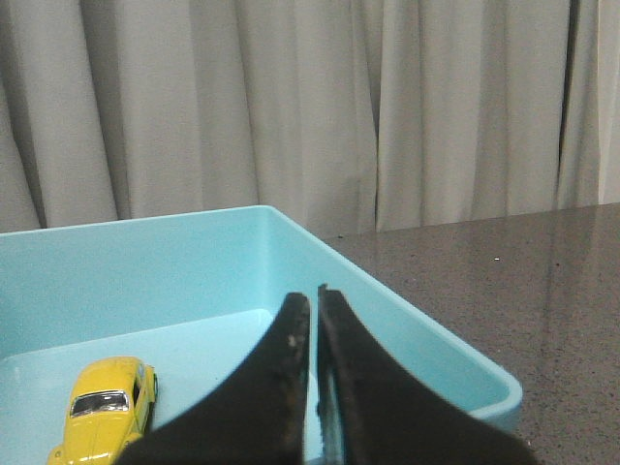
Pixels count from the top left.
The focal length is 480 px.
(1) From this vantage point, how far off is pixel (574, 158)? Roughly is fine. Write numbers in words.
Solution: seventy-nine centimetres
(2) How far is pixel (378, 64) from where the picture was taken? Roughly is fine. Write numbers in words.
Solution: sixty-five centimetres
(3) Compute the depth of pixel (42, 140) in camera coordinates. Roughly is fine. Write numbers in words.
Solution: fifty-four centimetres
